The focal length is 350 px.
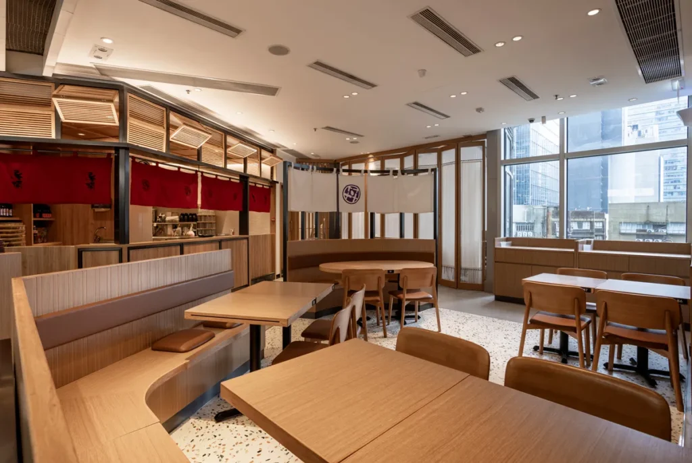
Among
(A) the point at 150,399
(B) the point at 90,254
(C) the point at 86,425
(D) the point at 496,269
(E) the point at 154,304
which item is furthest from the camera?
(D) the point at 496,269

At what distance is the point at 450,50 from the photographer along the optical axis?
154 inches

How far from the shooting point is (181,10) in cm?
310

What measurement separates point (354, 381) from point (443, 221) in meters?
7.35

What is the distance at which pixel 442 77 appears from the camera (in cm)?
465

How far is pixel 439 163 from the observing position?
8281 millimetres

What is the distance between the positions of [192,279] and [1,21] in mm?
3205

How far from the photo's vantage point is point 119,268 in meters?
2.50

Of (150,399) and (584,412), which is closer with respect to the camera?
(584,412)

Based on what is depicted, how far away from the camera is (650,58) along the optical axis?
4043 millimetres

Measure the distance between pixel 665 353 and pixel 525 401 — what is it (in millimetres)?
2476

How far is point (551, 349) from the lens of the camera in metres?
3.82

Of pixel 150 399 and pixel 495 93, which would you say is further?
pixel 495 93

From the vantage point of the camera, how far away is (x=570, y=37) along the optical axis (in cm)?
366

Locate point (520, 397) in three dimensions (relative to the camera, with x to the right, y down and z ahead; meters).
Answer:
(0.59, 0.56, 1.18)

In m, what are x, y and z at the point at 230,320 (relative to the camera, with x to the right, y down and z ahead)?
(-0.78, 0.60, 2.37)

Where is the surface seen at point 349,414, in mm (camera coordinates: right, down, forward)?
(11, 565, 1084)

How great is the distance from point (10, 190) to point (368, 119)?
5.34 metres

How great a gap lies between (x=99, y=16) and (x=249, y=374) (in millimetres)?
3649

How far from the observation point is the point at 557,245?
6.31 m

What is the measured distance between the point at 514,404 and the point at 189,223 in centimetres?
949

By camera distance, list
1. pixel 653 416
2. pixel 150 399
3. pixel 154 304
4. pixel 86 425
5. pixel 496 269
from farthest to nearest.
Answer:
1. pixel 496 269
2. pixel 154 304
3. pixel 150 399
4. pixel 86 425
5. pixel 653 416

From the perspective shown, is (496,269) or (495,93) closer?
(495,93)
